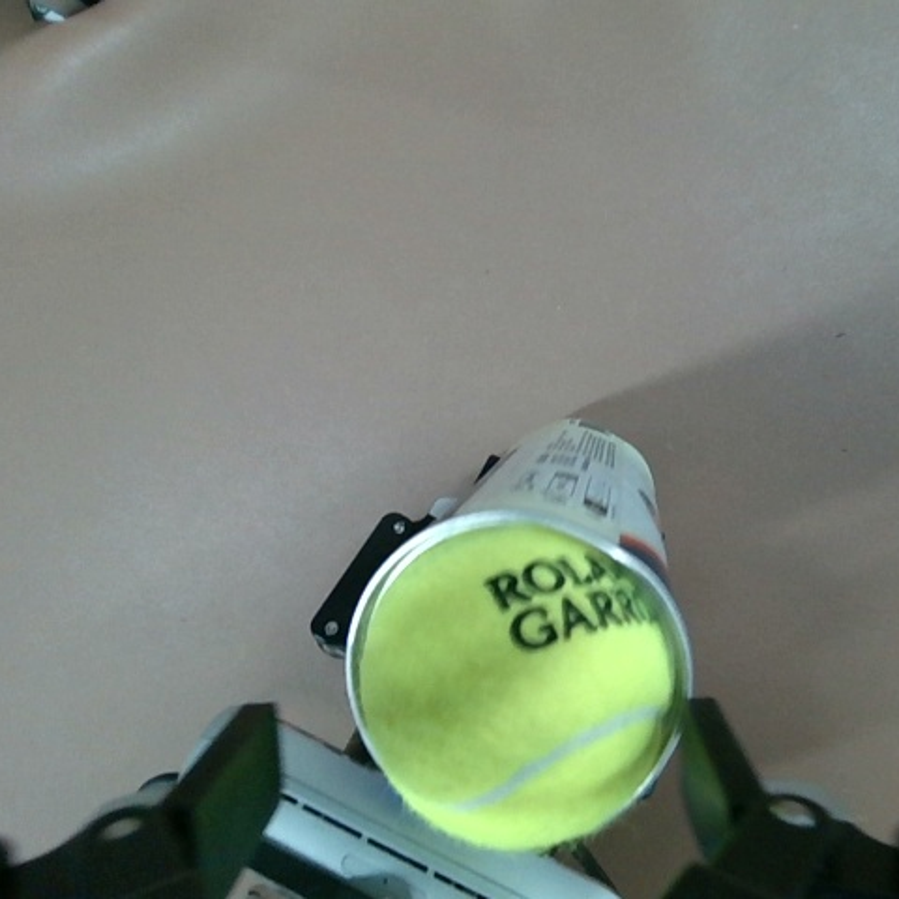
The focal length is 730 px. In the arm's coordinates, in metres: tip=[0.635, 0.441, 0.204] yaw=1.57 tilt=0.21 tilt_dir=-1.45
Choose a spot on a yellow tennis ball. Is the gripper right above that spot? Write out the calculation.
Yellow tennis ball: pixel (514, 673)
Where the gripper would land: (480, 716)
Error right in the picture: about 0.014 m
Error up in the picture: about 0.023 m
Picture right, in the arm's axes = (cos(yaw), sin(yaw)) = (cos(1.57), sin(1.57)) = (0.001, 1.000)
Picture up, in the arm's axes = (-sin(yaw), cos(yaw)) = (-1.000, 0.001)
Move = error right * picture right + error up * picture up = 0.014 * (0.001, 1.000) + 0.023 * (-1.000, 0.001) = (-0.023, 0.014) m
New position = tip + move = (0.635, 0.441) + (-0.023, 0.014) = (0.612, 0.455) m
Distance to move = sqrt((-0.023)^2 + 0.014^2) = 0.027 m
Lined up (within 0.02 m)? 0.027 >= 0.02, so no
